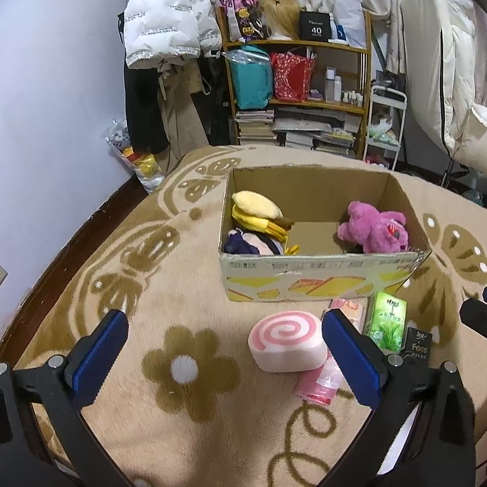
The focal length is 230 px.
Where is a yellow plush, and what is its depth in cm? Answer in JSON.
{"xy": [252, 203], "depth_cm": 26.4}
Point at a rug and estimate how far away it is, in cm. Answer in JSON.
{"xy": [185, 410], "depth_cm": 20.8}
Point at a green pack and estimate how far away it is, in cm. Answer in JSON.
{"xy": [385, 318], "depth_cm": 22.4}
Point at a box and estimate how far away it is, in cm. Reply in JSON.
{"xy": [314, 196], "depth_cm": 32.3}
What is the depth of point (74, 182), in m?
0.950
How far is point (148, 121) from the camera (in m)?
0.949
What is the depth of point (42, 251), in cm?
86.3
